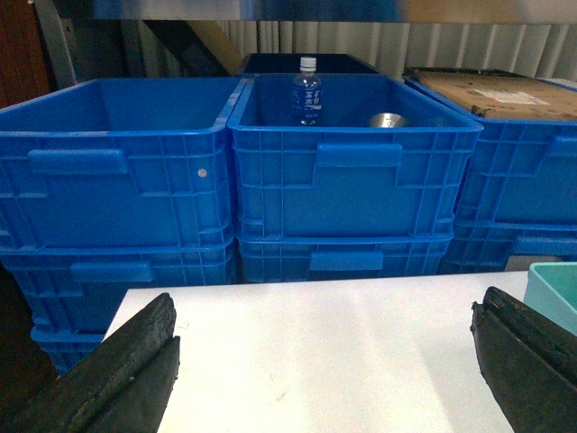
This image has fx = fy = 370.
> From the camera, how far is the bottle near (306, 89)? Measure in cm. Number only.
71
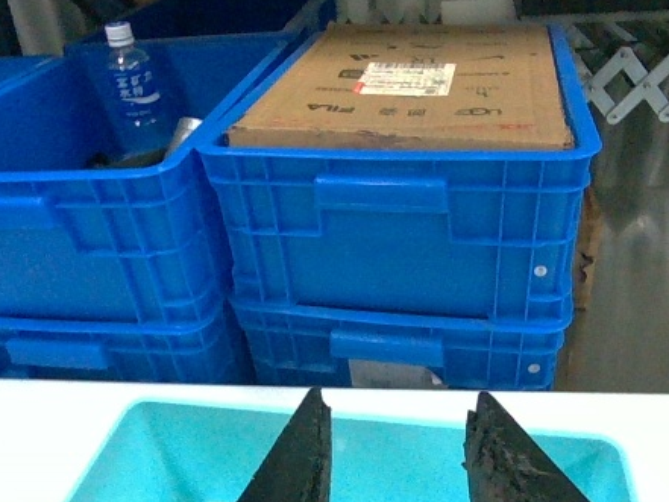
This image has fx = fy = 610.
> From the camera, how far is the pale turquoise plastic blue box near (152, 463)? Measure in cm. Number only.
42
